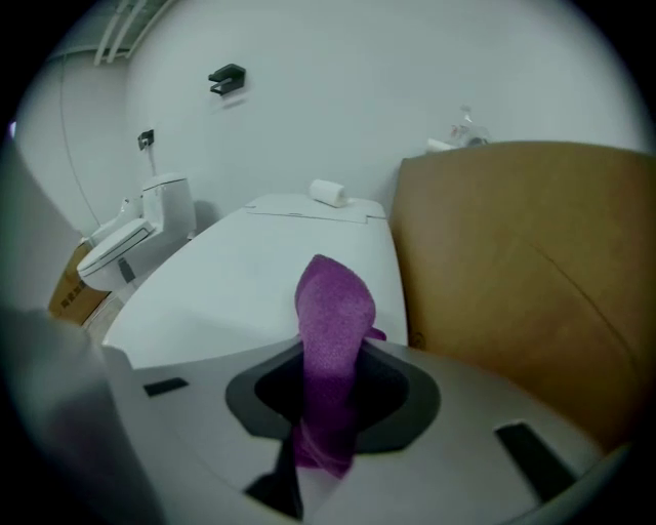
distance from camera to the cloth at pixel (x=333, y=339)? 8.3 cm
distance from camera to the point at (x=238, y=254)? 22.3 cm
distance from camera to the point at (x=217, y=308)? 14.6 cm
